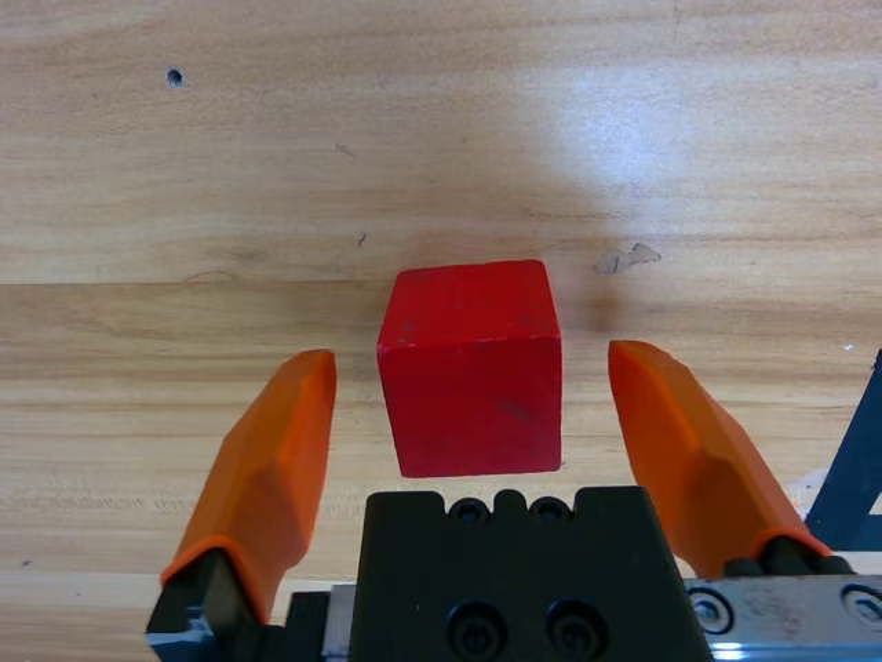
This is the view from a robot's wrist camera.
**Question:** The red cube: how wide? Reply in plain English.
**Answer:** Around 3.7 centimeters, I'd say.

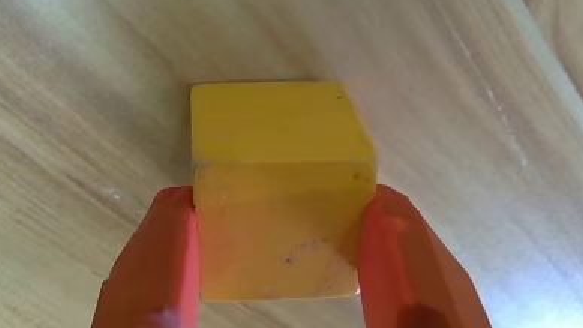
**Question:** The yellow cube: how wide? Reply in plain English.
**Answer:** Around 3.9 centimeters, I'd say.

